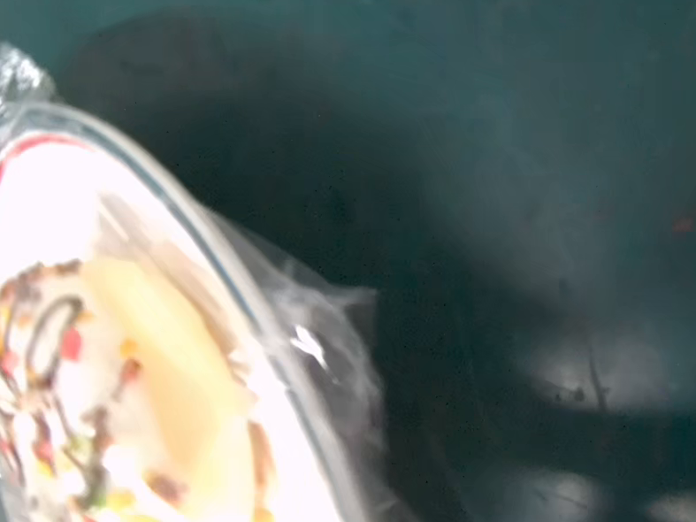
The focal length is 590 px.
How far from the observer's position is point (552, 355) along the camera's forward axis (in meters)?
0.098

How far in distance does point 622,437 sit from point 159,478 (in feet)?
0.287

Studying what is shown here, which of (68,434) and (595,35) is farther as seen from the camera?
(68,434)

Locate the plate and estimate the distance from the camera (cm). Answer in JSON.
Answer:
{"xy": [183, 406], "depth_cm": 11.0}

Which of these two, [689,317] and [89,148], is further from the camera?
[89,148]

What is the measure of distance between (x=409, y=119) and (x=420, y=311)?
0.032 metres

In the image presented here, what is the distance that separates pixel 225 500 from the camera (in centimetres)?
10.7

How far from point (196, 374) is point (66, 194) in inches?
2.04

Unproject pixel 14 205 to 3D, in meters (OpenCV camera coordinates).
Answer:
(-0.078, -0.011, 0.148)

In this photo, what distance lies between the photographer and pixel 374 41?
107 millimetres

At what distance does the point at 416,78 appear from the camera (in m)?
0.103

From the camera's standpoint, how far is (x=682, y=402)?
0.087 m

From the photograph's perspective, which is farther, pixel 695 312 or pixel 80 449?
pixel 80 449

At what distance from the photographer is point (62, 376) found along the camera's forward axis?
0.439ft

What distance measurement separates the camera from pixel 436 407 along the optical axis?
11.5 centimetres

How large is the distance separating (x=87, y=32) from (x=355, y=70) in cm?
7.8

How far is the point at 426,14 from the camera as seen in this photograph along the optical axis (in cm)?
10.0

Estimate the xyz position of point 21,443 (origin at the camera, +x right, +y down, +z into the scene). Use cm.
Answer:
(-8.2, 4.4, 15.2)
